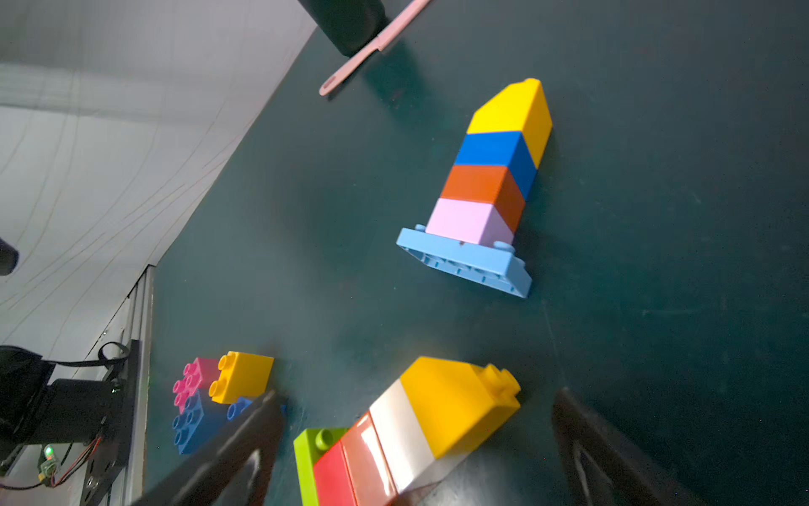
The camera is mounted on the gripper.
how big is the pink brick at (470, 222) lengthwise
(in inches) 1.6
